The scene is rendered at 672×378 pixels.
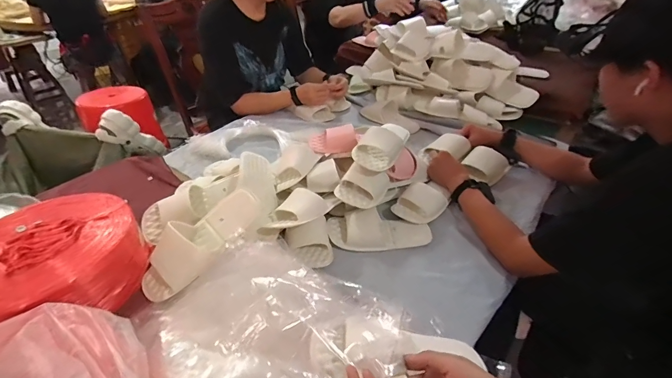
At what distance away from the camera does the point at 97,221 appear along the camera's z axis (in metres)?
0.640

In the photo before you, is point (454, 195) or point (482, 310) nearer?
point (482, 310)

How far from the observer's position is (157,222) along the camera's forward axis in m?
0.767

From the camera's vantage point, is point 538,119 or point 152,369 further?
point 538,119

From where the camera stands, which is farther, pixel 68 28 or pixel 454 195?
pixel 68 28

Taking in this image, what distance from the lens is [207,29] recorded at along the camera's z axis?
1.099 m

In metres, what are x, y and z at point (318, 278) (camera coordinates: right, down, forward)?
(-0.028, 0.143, 0.549)

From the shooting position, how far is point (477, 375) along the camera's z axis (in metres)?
0.376

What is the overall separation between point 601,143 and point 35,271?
1.588m

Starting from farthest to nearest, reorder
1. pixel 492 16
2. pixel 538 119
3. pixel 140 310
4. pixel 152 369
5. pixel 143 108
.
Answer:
1. pixel 492 16
2. pixel 143 108
3. pixel 538 119
4. pixel 140 310
5. pixel 152 369

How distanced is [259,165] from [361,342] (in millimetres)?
476

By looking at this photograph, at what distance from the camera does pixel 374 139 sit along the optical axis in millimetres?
768

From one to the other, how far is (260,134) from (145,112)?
52.3 centimetres

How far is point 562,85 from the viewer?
3.905 ft

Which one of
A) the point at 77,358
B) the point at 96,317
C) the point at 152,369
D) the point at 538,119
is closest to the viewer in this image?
the point at 77,358

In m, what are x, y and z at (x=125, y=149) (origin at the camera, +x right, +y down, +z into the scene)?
(-0.681, -0.126, 1.111)

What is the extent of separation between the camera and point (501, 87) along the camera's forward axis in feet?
3.694

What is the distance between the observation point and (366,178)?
2.459 feet

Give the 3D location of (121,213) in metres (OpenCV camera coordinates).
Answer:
(-0.413, 0.048, 0.662)

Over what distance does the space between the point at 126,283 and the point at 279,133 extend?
0.566m

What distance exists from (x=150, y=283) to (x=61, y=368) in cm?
28.1

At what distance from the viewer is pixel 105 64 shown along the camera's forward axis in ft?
6.760

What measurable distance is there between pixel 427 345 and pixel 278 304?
0.232m
